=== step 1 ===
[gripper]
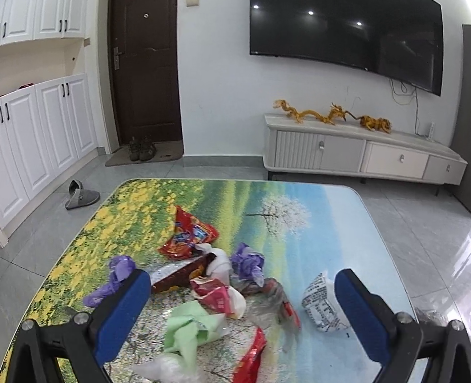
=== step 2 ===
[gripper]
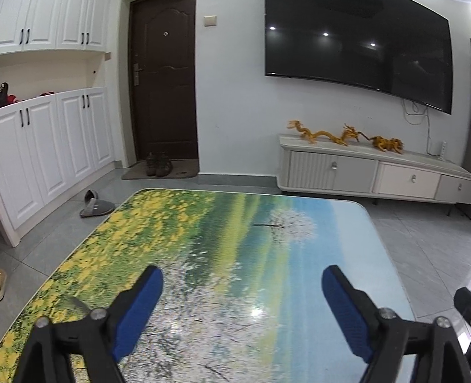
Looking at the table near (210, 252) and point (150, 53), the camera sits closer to the table near (210, 252).
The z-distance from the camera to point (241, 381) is 162 mm.
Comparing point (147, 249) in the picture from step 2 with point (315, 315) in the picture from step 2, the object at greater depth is point (147, 249) in the picture from step 2.
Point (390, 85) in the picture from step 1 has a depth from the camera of 1228 mm.
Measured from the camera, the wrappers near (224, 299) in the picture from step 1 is 229 mm away.
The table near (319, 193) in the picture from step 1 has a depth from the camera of 468 mm.
